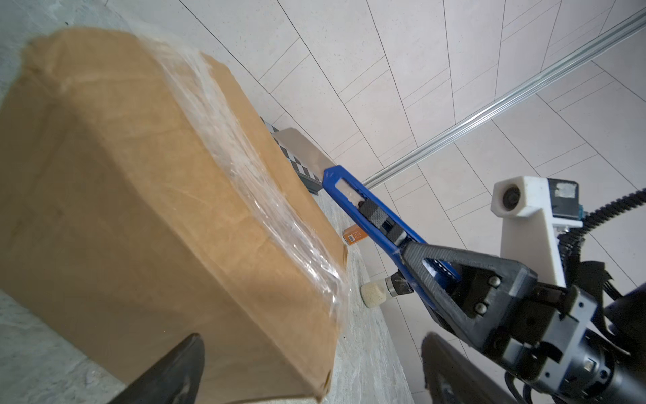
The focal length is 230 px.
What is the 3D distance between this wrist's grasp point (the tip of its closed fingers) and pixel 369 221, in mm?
114

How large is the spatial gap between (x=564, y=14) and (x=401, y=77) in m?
0.39

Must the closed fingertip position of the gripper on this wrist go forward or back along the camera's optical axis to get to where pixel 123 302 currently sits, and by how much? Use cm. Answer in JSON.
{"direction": "forward", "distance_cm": 2.1}

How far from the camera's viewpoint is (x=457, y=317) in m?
0.17

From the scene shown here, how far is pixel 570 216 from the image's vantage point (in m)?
0.17

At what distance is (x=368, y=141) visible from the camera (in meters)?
0.74

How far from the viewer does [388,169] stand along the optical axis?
878 millimetres

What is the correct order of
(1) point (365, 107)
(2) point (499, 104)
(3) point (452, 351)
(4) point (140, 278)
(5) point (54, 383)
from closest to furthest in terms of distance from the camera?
(3) point (452, 351) → (4) point (140, 278) → (5) point (54, 383) → (1) point (365, 107) → (2) point (499, 104)

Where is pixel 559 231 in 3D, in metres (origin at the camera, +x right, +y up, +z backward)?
(0.198, -0.012, -0.179)

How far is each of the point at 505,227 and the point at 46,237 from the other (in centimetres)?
32.0

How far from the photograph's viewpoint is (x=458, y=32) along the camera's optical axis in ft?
1.70

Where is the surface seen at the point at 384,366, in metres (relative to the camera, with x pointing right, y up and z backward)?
(0.179, -0.348, -0.555)

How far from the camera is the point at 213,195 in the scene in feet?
0.34

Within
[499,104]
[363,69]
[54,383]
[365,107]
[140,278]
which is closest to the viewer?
[140,278]

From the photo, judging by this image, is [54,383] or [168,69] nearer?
[168,69]

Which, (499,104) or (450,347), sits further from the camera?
(499,104)

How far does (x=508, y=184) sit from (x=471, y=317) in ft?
0.38

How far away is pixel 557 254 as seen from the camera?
168 mm

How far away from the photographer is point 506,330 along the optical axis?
15.7 cm

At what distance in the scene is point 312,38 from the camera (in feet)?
1.51

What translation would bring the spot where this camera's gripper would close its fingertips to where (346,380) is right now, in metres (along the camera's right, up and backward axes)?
(0.063, -0.225, -0.309)

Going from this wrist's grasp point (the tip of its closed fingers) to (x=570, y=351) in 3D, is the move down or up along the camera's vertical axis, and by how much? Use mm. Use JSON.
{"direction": "down", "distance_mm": 26}

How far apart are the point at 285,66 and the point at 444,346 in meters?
0.55

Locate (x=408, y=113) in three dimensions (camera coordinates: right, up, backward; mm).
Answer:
(295, 290, -685)

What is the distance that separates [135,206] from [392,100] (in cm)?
69.0

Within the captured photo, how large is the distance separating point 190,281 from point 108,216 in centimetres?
4.0

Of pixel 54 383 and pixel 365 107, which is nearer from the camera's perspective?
pixel 54 383
